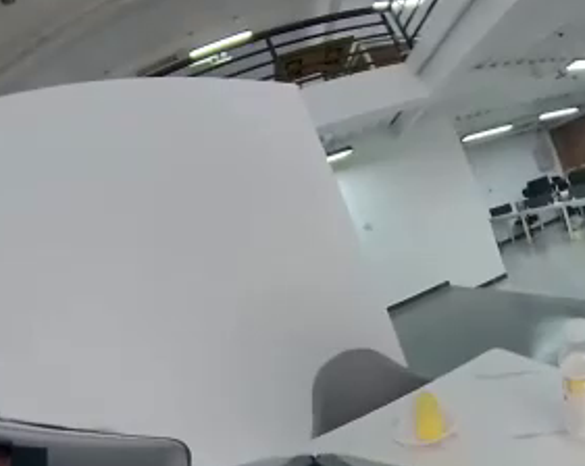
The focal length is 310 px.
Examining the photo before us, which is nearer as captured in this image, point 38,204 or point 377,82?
point 38,204

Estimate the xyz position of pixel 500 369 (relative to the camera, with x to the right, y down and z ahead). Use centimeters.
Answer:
(49.3, 30.0, 60.1)

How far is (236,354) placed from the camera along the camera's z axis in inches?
57.43

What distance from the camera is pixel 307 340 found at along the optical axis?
4.848ft

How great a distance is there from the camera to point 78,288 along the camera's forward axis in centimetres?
136.7

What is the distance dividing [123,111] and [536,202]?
6147 mm

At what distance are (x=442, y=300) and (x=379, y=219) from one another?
1.433 metres

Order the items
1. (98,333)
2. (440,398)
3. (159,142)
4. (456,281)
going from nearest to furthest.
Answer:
(440,398), (98,333), (159,142), (456,281)

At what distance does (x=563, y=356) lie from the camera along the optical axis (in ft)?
1.098

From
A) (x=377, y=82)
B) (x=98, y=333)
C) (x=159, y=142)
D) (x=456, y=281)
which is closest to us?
(x=98, y=333)

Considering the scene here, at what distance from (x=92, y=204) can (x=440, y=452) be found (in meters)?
1.705

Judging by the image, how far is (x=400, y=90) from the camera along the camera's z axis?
3264 mm

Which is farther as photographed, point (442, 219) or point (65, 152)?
point (442, 219)

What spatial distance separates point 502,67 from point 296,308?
4042 millimetres

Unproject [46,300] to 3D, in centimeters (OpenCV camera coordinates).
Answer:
(-121.0, 27.2, 131.3)

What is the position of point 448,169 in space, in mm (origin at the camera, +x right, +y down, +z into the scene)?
(2346, -1041, 4574)

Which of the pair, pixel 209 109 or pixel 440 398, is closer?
pixel 440 398

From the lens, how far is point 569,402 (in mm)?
312

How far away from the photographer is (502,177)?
17.171 ft

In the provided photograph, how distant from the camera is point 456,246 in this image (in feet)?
14.408

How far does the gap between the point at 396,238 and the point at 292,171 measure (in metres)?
3.204

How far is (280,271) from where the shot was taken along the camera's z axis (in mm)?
1523

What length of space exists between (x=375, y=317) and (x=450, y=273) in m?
3.429
